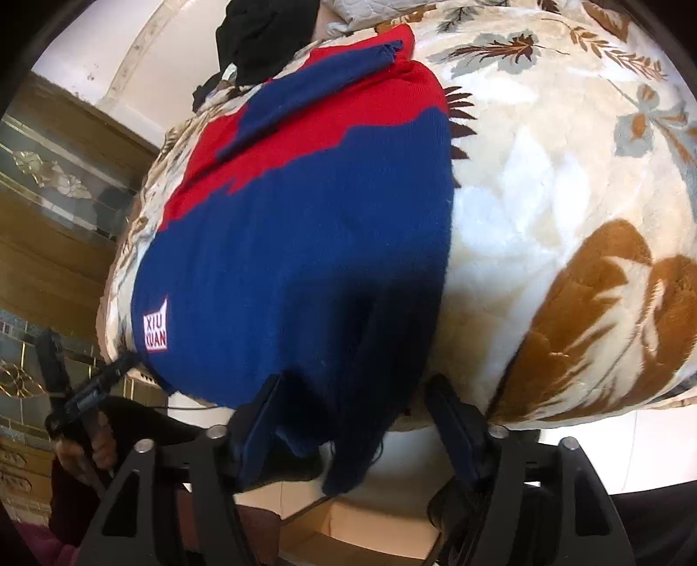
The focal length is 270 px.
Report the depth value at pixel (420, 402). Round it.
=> 5 in.
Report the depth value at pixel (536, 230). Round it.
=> 4 in.
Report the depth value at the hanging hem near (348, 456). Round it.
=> 5 in.
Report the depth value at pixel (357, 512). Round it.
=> 24 in.
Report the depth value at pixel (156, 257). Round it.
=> 11 in.
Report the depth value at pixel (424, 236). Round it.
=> 4 in.
